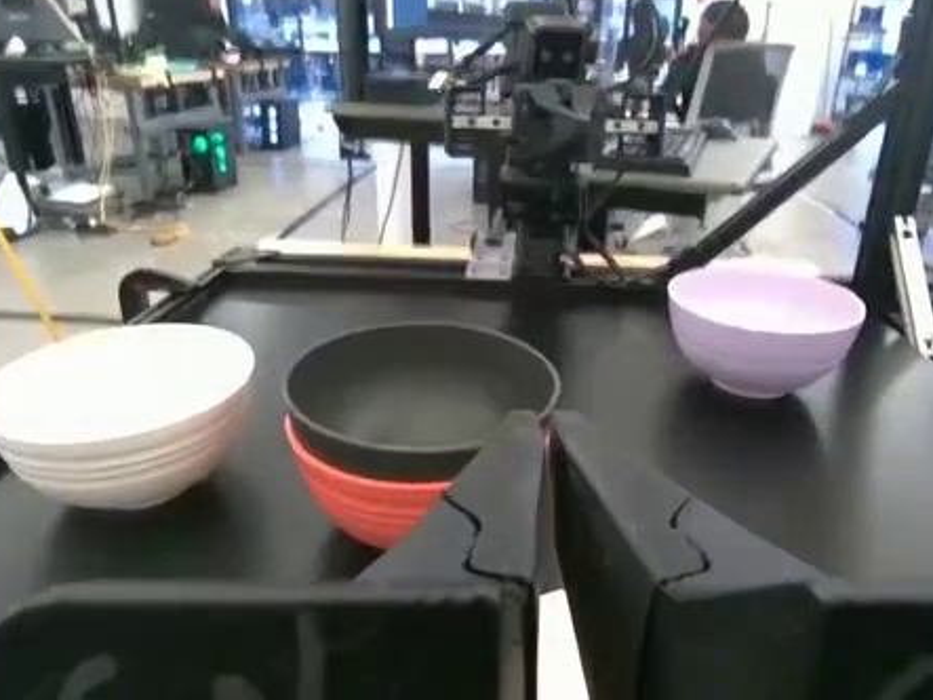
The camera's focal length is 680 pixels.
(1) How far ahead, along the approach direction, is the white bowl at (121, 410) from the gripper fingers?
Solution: 31.3cm
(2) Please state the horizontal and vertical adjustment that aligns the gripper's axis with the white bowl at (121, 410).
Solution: Left: 25.6cm and down: 15.3cm
